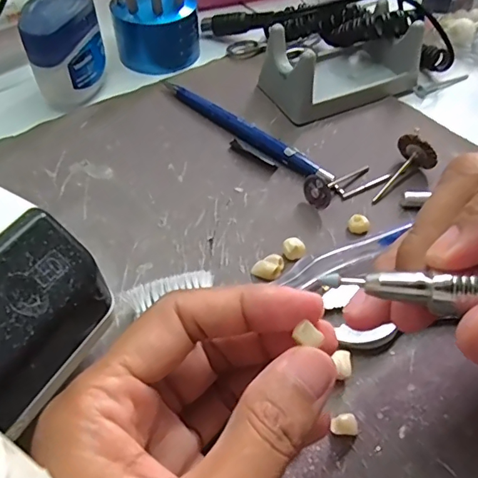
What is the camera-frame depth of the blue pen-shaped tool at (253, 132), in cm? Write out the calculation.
Edge pixels: (165, 84), (330, 181)
Physical span across the line of sight ≈ 11.6 cm
Apparent span = √((330 − 165)² + (181 − 84)²) = 191 px
Focal length ≈ 470 px
Depth = focal length × physical span ÷ apparent span = 470 × 11.6 ÷ 191 = 28.5 cm
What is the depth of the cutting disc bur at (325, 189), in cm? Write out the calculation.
Edge pixels: (304, 181), (368, 170)
Physical span across the line of sight ≈ 3.5 cm
Apparent span = √((368 − 304)² + (181 − 170)²) = 65 px
Depth = focal length × physical span ÷ apparent span = 470 × 3.5 ÷ 65 = 25.3 cm
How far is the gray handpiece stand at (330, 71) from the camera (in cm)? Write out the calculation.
Edge pixels: (259, 74), (419, 72)
Physical span across the line of sight ≈ 10.3 cm
Apparent span = √((419 − 259)² + (74 − 72)²) = 160 px
Depth = focal length × physical span ÷ apparent span = 470 × 10.3 ÷ 160 = 30.3 cm
